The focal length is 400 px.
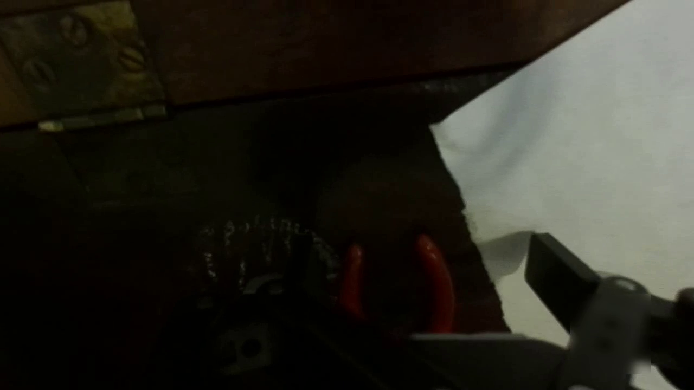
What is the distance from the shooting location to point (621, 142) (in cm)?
13.9

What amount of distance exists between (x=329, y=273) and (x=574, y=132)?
0.347 feet

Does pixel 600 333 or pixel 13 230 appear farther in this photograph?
pixel 13 230

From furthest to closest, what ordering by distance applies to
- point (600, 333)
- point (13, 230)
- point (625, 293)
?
point (13, 230), point (625, 293), point (600, 333)

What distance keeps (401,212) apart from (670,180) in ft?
0.327

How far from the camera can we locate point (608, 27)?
0.118m

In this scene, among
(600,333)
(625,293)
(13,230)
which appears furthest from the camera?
(13,230)

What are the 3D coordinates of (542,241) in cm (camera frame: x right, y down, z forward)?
(7.2, 1.7, 14.8)

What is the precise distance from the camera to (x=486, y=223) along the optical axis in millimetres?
156

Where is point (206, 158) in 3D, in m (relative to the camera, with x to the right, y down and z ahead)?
(-0.049, -0.013, 0.137)

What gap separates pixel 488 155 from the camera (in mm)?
140

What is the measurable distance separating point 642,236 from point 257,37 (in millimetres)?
165

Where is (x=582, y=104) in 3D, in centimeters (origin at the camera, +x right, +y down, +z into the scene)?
(7.6, -3.0, 13.1)

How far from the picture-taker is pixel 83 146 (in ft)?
0.438

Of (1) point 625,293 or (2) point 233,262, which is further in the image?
(2) point 233,262

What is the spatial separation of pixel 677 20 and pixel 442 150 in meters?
0.076

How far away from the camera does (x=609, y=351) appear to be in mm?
83

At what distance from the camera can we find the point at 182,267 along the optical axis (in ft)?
0.536

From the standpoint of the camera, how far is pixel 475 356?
0.090 metres

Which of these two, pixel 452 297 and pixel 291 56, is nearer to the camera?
pixel 291 56

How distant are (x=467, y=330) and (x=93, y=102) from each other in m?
0.178

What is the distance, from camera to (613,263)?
169 mm

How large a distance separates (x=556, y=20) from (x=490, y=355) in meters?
0.096
